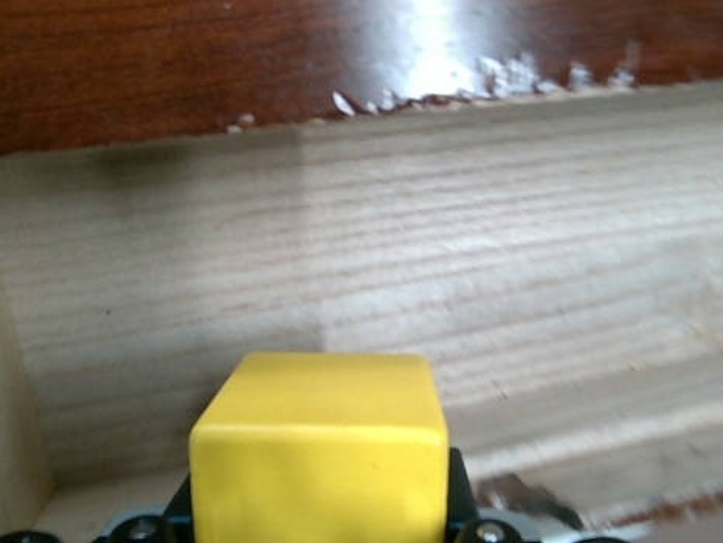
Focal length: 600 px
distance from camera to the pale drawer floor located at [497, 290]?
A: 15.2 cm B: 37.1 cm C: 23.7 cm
C
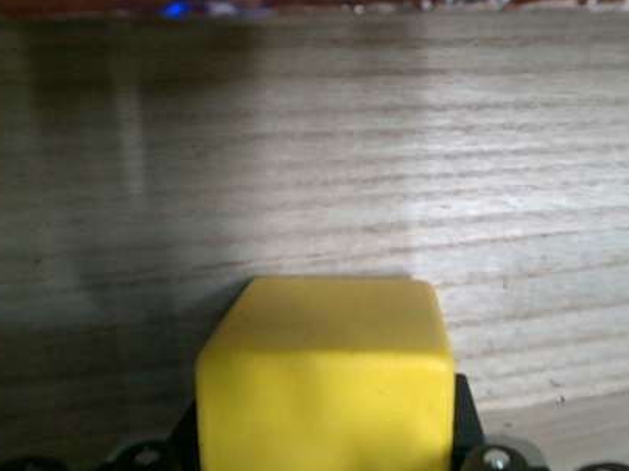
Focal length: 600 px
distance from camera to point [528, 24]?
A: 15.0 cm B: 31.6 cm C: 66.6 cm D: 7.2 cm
A
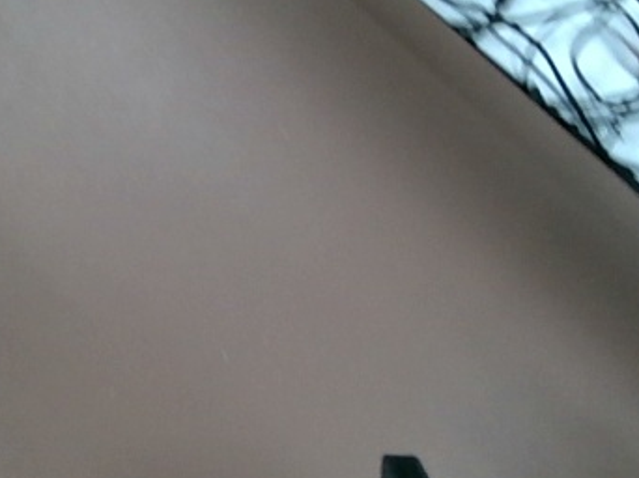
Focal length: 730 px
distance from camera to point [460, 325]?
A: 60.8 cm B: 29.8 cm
A
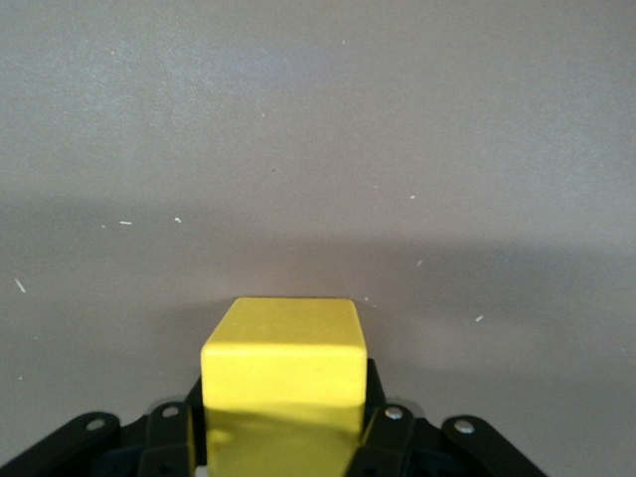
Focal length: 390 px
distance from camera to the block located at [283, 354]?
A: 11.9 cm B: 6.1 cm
A
